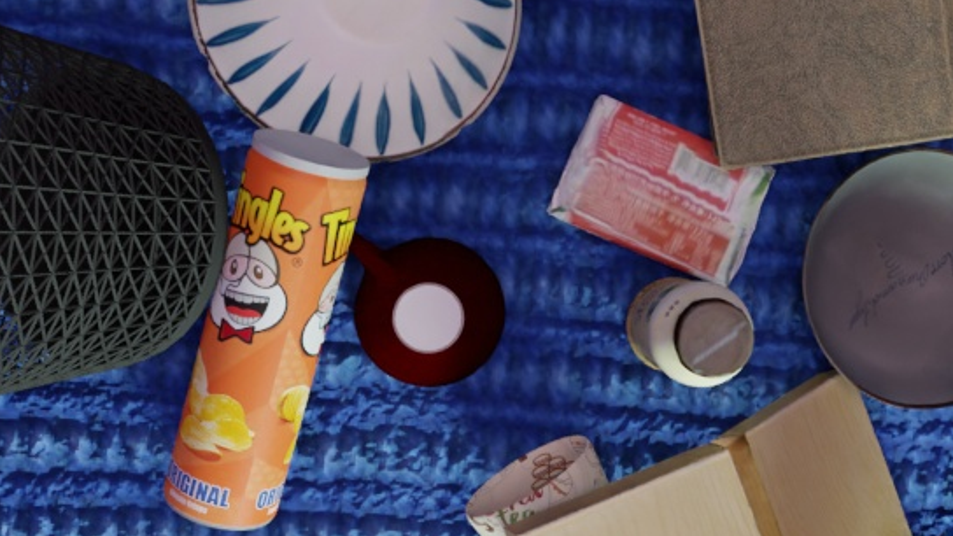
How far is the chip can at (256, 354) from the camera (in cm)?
86.9
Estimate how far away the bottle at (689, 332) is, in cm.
87.9
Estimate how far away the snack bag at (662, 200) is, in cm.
93.6
